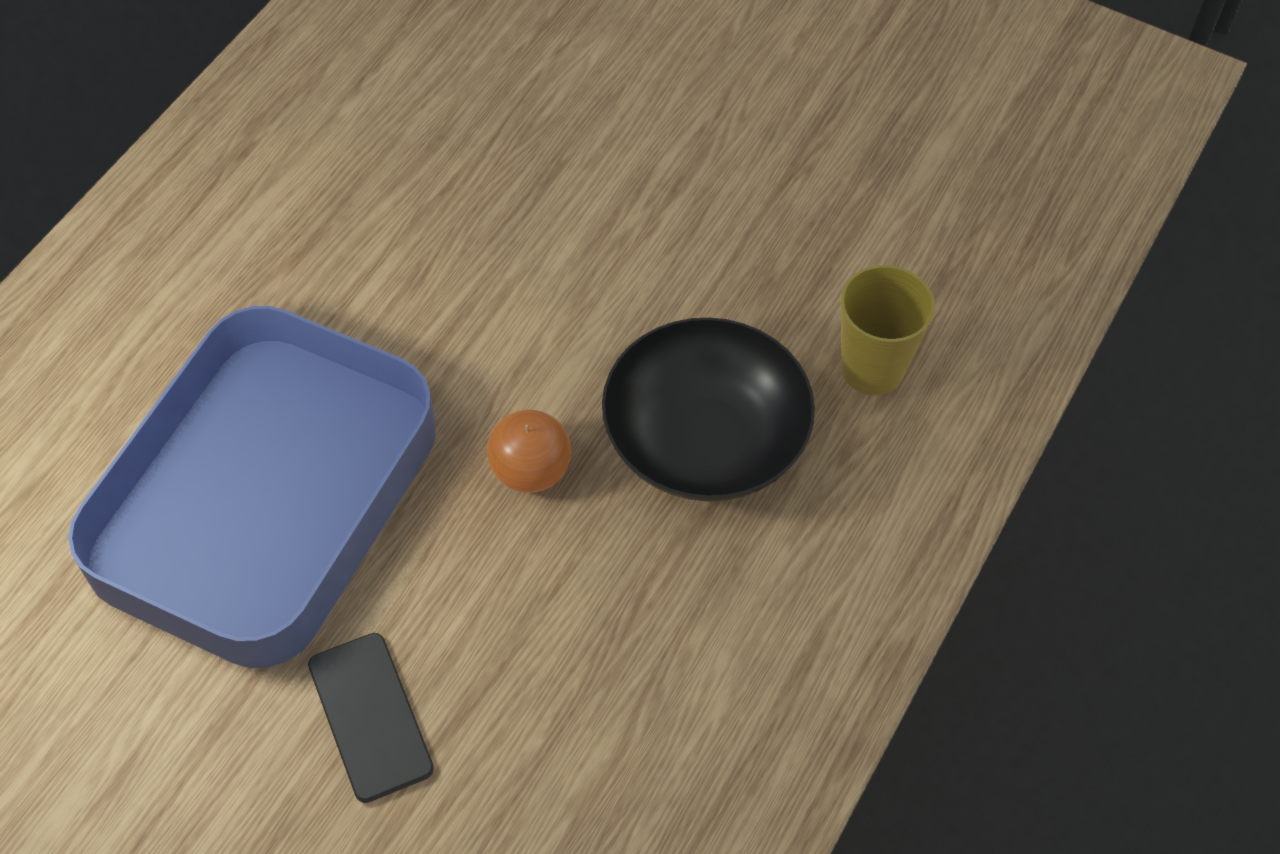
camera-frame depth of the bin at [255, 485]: 161 centimeters
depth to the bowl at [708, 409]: 166 centimeters
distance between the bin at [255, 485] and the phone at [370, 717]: 27 centimeters
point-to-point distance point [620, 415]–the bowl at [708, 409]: 9 centimeters
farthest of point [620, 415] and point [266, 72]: point [266, 72]
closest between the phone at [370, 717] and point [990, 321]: the phone at [370, 717]
